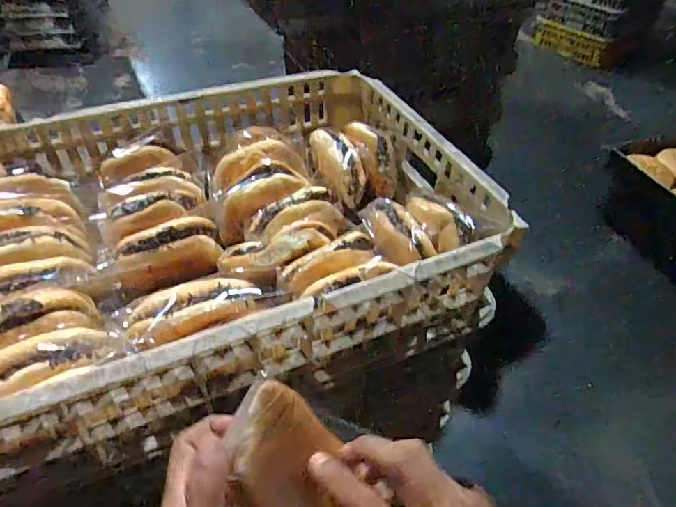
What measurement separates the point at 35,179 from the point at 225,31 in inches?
91.12

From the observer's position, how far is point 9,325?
44.6 cm

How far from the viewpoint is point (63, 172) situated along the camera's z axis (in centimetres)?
63.4

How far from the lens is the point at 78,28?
7.008 ft

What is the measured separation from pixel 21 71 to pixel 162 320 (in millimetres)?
2326

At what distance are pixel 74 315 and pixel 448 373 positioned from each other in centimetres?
45.6

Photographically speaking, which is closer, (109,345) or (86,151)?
(109,345)

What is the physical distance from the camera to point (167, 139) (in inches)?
26.47

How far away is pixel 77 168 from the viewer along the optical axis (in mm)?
641

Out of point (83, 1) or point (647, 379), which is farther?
point (83, 1)

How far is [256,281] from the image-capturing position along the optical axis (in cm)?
52.2

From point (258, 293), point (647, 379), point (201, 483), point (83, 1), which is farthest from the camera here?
point (83, 1)

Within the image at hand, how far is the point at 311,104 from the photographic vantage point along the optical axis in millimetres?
736

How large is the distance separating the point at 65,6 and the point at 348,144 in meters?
2.12

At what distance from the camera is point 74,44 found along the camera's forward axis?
214.8 centimetres

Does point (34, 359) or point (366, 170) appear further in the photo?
point (366, 170)

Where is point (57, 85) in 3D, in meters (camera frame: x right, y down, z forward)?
(-1.273, -0.764, 2.179)

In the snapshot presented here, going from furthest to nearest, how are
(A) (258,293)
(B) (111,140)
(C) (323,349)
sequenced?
(B) (111,140) > (A) (258,293) > (C) (323,349)

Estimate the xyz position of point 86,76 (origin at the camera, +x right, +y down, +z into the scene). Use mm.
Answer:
(-1137, -797, 2167)

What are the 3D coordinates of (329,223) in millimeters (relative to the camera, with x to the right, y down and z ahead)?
(-10, -35, 571)

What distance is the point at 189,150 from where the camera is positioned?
0.69 meters

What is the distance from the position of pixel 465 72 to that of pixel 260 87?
0.60 metres

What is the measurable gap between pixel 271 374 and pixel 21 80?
239.3 centimetres
